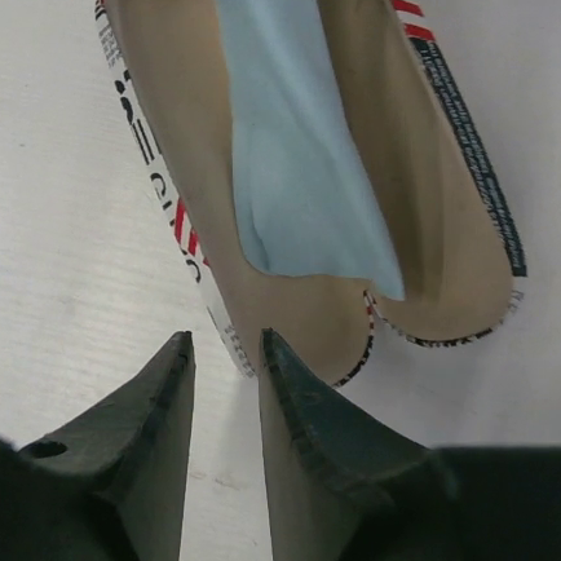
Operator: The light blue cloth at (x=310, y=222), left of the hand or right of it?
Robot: Right
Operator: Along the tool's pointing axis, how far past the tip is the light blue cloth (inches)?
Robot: Around 2.3 inches
